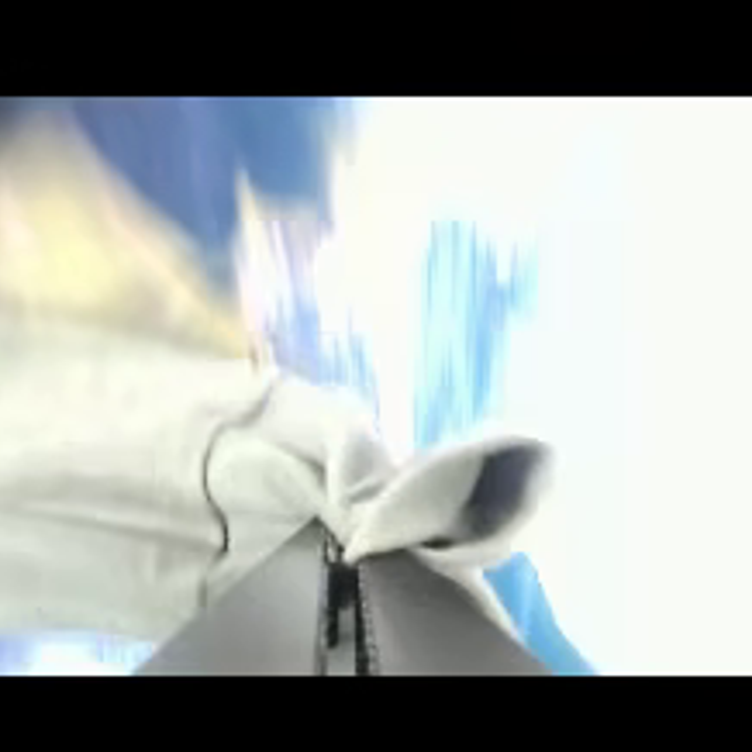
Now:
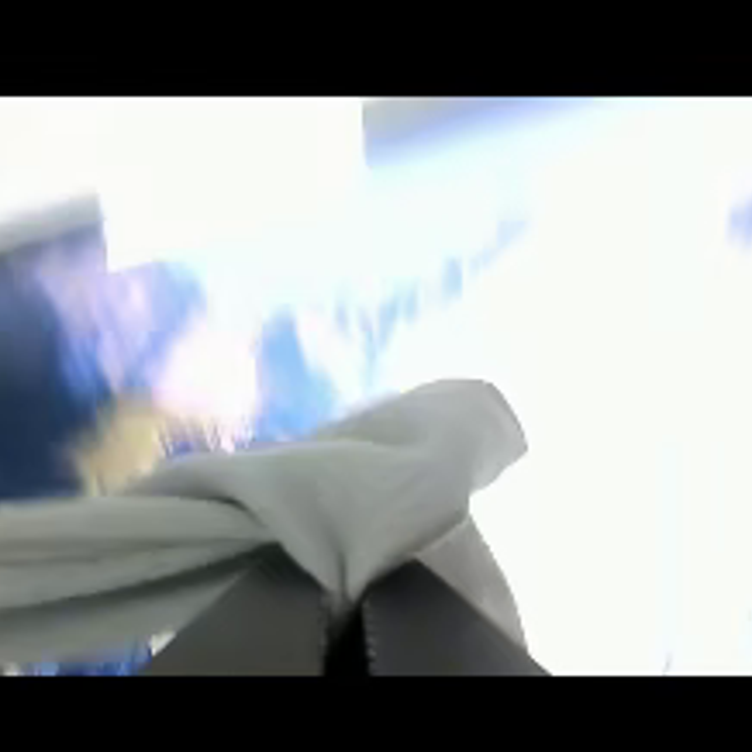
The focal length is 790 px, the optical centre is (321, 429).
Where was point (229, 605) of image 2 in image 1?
on the gripper
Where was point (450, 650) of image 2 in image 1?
on the gripper
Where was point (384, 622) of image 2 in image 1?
on the gripper
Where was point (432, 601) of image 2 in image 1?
on the gripper
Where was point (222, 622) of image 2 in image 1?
on the gripper
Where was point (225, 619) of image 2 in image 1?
on the gripper
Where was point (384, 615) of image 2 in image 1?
on the gripper
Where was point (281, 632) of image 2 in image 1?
on the gripper
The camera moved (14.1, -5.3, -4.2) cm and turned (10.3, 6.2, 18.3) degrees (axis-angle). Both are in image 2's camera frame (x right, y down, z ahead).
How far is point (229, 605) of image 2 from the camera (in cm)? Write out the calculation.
Match in image 1: it moves with the camera, so can't triangulate
Estimated depth ≈ 11.7 cm
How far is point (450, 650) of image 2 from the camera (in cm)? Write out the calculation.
Match in image 1: it moves with the camera, so can't triangulate
Estimated depth ≈ 10.4 cm
